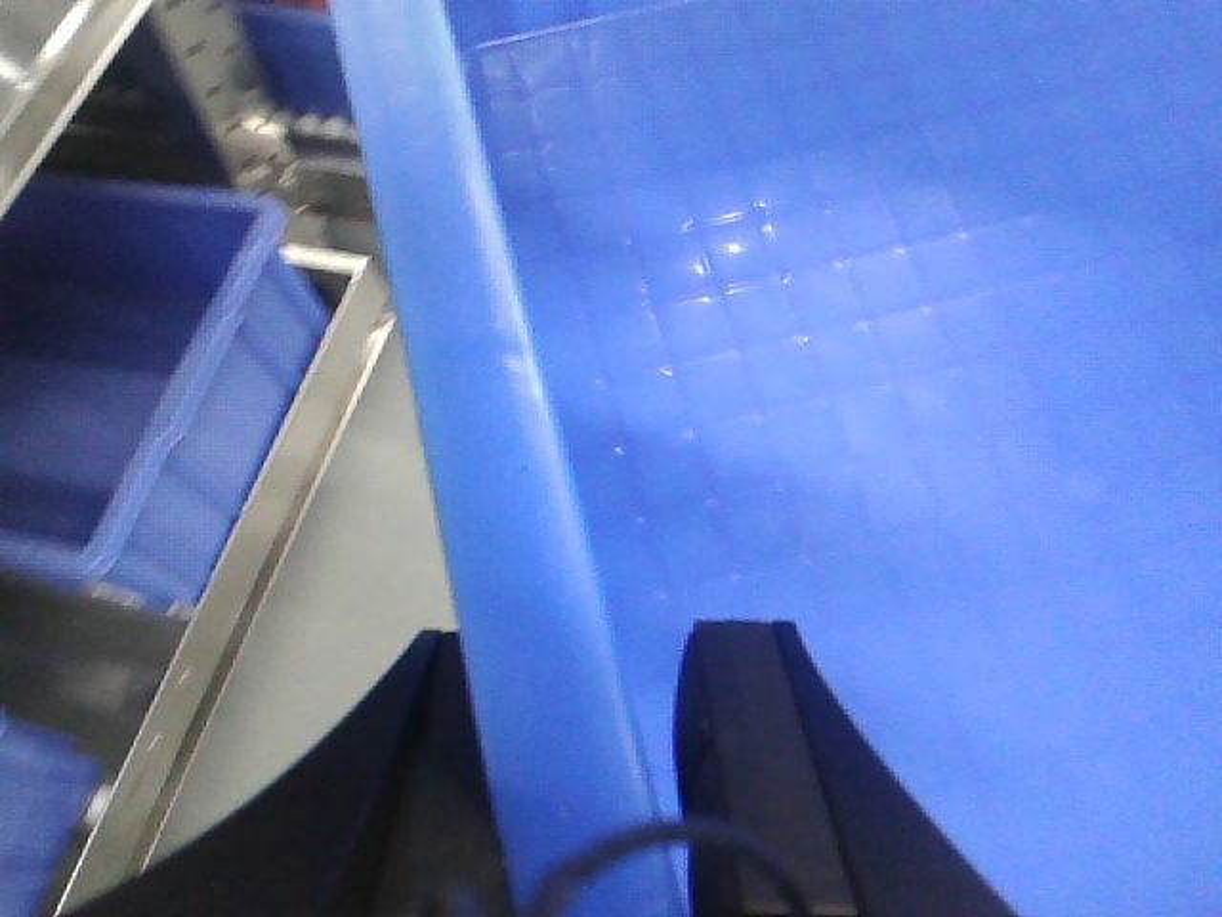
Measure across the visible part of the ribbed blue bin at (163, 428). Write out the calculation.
Physical span ≈ 38.7 cm
Edge pixels: (163, 188), (163, 606)
Apparent span = 606 - 188 = 418 px
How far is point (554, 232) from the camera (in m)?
0.296
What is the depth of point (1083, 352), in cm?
28.1
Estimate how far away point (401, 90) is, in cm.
14.6
